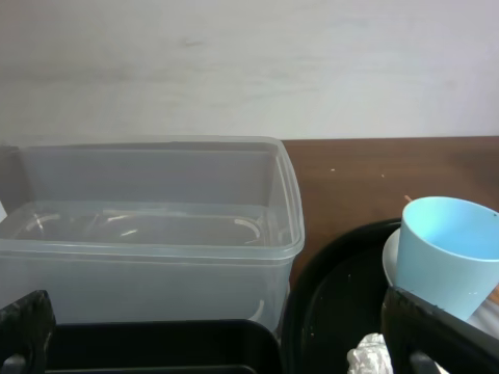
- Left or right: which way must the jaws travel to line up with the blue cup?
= right
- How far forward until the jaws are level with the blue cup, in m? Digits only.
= 0.157
